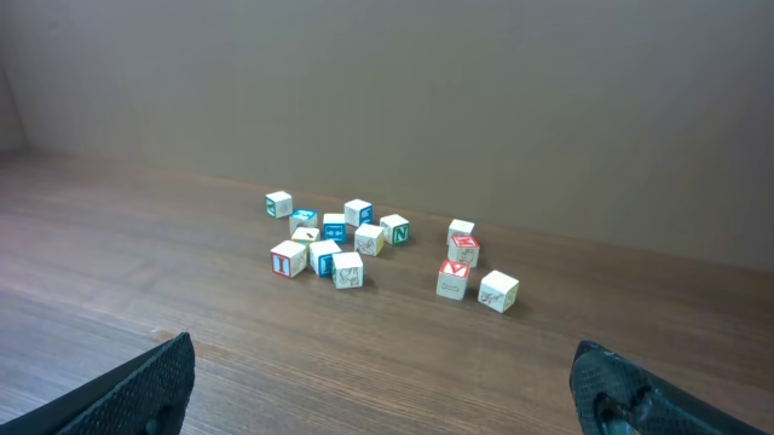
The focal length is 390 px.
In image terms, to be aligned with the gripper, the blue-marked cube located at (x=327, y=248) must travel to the right.
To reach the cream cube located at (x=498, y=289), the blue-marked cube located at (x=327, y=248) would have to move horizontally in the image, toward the right.
